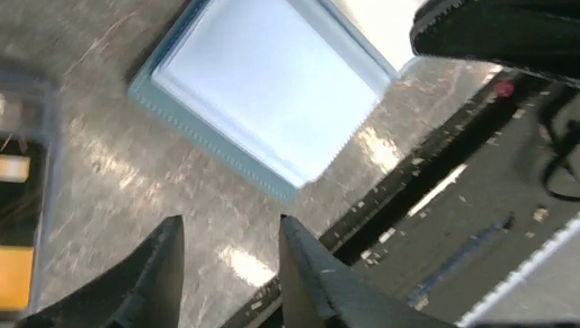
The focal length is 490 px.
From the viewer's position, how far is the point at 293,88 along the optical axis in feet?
0.711

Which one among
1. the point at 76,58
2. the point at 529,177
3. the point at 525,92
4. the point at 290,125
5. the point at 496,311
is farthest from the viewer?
the point at 496,311

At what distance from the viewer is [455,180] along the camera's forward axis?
30.2 centimetres

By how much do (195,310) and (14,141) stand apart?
0.444ft

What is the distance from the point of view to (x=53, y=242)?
0.218m

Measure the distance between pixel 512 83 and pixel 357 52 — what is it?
0.415 feet

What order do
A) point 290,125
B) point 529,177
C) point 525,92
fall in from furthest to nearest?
point 529,177
point 525,92
point 290,125

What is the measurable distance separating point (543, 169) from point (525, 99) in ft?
0.180

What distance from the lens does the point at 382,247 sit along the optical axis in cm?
30.3

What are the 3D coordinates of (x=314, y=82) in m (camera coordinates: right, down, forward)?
(0.010, -0.036, 0.219)

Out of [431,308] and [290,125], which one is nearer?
[290,125]

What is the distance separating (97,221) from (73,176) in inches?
1.04

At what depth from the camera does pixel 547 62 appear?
168 mm

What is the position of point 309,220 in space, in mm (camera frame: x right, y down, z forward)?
(10, 31, 272)

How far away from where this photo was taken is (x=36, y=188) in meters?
0.201

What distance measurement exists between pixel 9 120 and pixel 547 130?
0.295 m

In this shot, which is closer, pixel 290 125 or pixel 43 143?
pixel 43 143

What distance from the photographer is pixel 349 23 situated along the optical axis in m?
0.216

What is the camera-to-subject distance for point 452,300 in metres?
0.348

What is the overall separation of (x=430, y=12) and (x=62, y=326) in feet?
0.514

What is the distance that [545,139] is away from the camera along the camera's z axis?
0.316 metres

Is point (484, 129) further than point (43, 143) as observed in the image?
Yes

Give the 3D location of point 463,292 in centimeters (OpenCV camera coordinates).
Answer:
(11.8, 8.9, 34.9)
